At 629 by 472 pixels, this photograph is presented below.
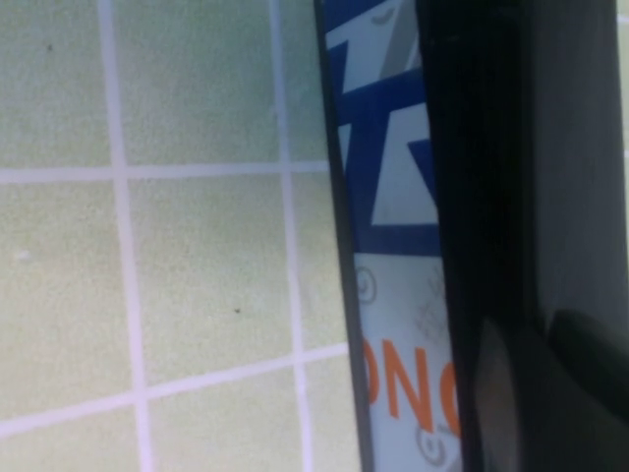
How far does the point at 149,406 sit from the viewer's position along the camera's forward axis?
128 millimetres

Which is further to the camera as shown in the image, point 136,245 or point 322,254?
point 322,254

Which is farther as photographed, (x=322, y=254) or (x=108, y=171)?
(x=322, y=254)

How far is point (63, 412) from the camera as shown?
0.119m

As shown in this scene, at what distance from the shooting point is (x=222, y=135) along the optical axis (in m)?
0.137

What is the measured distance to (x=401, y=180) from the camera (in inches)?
5.27

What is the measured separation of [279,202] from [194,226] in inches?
0.88

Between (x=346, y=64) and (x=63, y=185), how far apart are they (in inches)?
2.75

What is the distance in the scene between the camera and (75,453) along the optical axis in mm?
120

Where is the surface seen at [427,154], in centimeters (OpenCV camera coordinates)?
(2.4, -2.0, 12.7)

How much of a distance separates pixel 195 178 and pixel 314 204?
0.103 ft

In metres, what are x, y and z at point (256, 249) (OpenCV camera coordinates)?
(-0.013, 0.000, 0.141)

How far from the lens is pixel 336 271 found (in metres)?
0.153

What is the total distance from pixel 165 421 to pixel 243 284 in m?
0.034

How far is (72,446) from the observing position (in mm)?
120

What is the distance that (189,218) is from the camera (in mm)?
133

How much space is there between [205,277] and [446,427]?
0.062 m

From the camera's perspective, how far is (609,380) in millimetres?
91

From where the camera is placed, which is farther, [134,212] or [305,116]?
[305,116]

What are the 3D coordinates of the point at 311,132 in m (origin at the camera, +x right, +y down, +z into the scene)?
(0.000, -0.029, 0.149)
